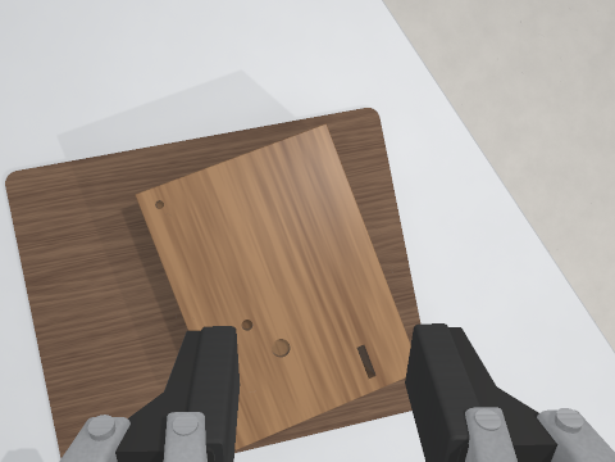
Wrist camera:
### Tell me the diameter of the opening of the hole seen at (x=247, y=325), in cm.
0.7 cm

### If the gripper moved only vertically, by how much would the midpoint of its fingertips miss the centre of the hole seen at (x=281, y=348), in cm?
4.3 cm

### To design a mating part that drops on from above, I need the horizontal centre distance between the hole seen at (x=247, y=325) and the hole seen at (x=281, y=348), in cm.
2.6 cm

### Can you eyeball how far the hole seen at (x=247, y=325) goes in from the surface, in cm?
0.7 cm

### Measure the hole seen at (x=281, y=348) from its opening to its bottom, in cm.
0.6 cm

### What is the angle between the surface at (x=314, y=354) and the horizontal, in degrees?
0°

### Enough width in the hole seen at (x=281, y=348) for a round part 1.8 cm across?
no

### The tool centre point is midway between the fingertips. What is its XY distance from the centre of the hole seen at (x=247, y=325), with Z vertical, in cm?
3.1 cm

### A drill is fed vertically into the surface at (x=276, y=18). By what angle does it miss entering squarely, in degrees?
0°

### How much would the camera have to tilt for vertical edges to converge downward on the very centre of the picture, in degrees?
7°

